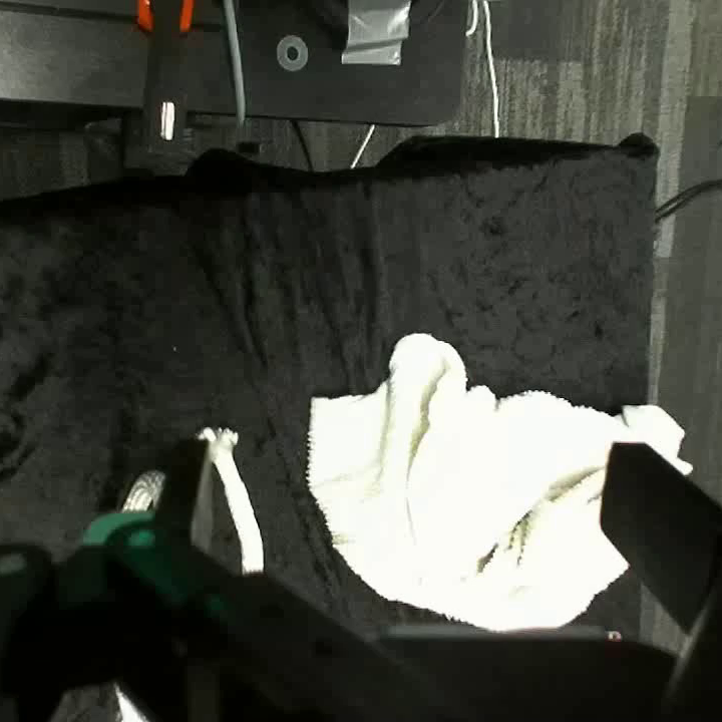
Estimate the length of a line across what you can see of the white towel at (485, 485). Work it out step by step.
Real size ≈ 16.0 cm
Opposite edges: (445, 615), (514, 394)
Size in the image = √((514 - 445)² + (615 - 394)²) = 232 px
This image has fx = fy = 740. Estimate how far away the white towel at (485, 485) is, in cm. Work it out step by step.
Depth = focal length × real size / size in the image = 740 × 16.0 / 232 = 51.0 cm
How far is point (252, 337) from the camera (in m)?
0.455
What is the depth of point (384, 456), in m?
0.475
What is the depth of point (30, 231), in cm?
40.6
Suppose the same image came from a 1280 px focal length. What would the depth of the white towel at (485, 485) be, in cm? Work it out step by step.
Depth = focal length × real size / size in the image = 1280 × 16.0 / 232 = 88.3 cm
